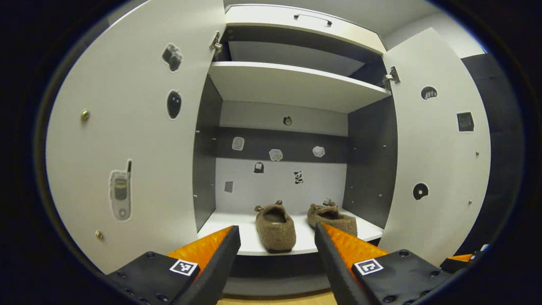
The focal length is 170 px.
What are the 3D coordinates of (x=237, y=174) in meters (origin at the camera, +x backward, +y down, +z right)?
(-0.547, 0.085, -0.116)

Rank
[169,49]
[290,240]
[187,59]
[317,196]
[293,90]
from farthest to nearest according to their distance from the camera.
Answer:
1. [317,196]
2. [293,90]
3. [290,240]
4. [187,59]
5. [169,49]

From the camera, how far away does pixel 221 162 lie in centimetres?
53.9

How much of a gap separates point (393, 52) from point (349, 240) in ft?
1.683

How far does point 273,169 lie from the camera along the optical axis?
56.2cm

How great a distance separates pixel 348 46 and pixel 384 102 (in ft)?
0.718

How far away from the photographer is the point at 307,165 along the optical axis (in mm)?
574

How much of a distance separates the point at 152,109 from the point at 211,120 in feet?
1.035

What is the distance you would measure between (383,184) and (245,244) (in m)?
0.404

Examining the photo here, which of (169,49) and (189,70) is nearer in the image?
(169,49)

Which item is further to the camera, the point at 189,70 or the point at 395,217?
the point at 395,217

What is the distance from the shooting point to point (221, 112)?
1.757ft

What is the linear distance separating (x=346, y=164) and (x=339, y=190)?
121mm

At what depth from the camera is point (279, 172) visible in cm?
56.4

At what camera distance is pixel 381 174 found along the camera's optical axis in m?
0.390

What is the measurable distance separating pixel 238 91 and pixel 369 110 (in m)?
0.426

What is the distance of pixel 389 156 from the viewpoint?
35.9 cm

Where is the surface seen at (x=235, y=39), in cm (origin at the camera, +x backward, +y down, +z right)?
(-36.7, -38.5, -11.1)

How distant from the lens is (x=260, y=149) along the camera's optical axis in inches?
21.79

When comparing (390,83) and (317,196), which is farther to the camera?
(317,196)

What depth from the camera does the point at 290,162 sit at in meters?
0.568

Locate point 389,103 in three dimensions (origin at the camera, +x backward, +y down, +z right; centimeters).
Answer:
(-34.9, -15.7, 33.1)

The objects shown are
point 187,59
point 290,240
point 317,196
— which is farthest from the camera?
point 317,196
